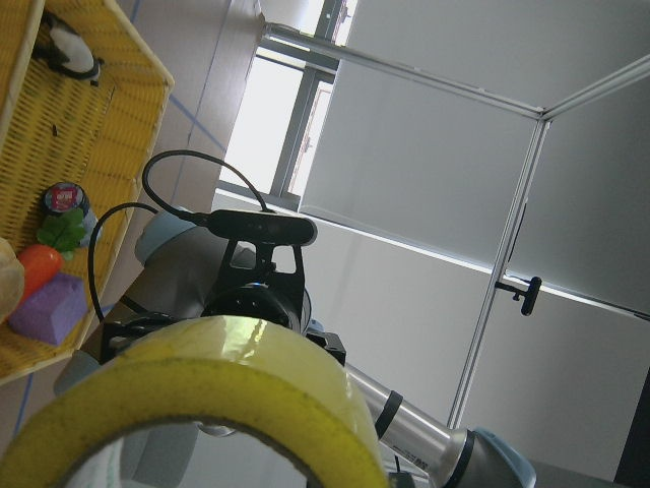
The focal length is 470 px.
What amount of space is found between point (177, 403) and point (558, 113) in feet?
5.296

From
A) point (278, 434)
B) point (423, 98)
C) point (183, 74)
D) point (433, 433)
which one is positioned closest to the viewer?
point (278, 434)

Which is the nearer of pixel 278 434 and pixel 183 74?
pixel 278 434

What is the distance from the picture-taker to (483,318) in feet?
5.364

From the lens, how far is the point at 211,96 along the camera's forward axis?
1.125 m

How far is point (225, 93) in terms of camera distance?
4.051 feet

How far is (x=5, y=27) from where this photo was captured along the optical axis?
1.329 feet

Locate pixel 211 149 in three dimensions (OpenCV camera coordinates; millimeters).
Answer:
(-299, -253, 1244)

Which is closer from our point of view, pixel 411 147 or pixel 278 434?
pixel 278 434

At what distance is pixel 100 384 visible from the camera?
0.106 meters

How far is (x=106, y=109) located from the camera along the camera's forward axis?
0.677 metres

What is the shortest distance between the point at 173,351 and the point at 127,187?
0.662 meters

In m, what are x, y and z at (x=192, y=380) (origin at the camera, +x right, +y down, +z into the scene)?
(-0.026, 0.026, 0.093)

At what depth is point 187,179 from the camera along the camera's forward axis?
1.117m

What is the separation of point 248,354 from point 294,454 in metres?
0.024

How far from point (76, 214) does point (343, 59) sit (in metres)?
1.204

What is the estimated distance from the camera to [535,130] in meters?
1.526

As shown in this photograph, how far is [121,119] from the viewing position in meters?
0.680

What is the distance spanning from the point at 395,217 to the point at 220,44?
94.1cm

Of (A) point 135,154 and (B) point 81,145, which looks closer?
(B) point 81,145

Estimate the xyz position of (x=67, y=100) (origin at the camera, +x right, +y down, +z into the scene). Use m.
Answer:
(-0.322, -0.182, 0.588)

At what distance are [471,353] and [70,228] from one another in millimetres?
1436

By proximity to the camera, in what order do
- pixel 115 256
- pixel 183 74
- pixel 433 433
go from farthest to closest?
pixel 183 74 > pixel 115 256 > pixel 433 433
